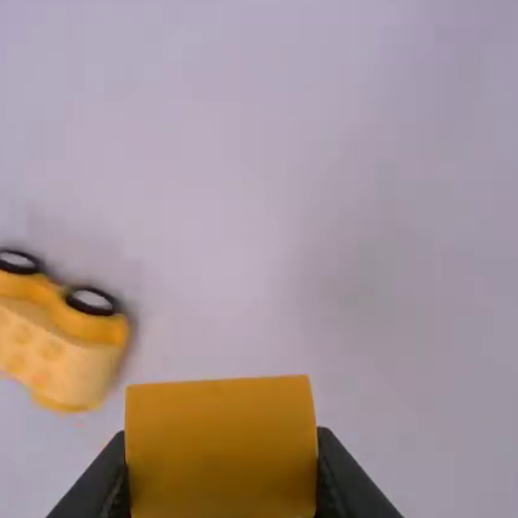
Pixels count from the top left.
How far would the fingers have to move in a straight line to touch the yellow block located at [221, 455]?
2.0cm
